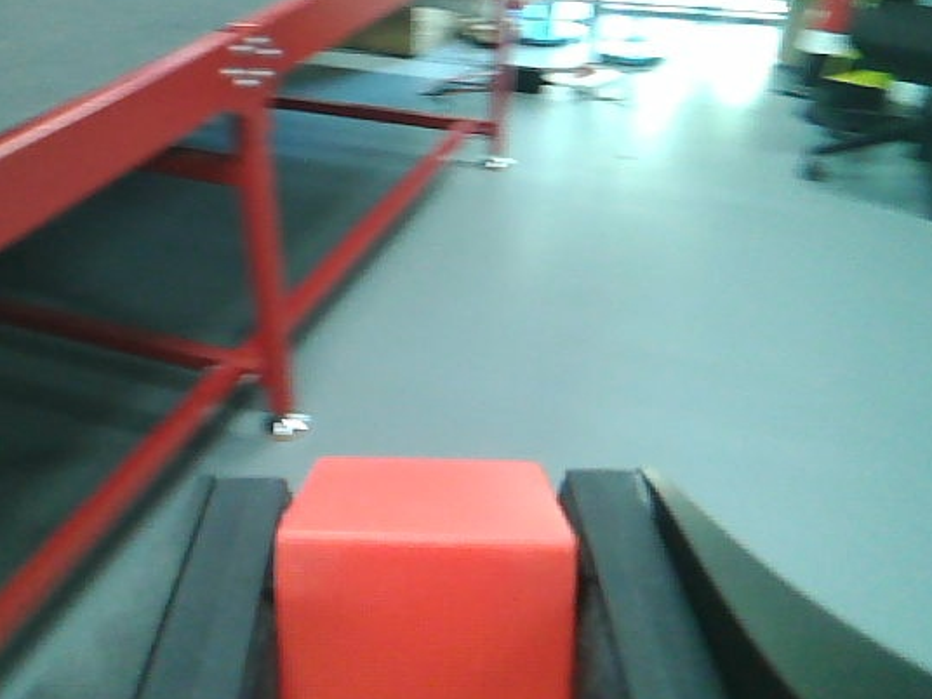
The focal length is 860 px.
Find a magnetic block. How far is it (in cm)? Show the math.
Position in the image: (425, 569)
Edges: (277, 599), (572, 599)
Size in pixels = 572 − 277 = 295 px
Real size ≈ 3.3 cm
Distance = focal length × real size / size in pixels = 860 × 3.3 / 295 = 9.6 cm
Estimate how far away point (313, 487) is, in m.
0.110
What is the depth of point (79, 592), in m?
1.345
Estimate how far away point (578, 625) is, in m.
0.098
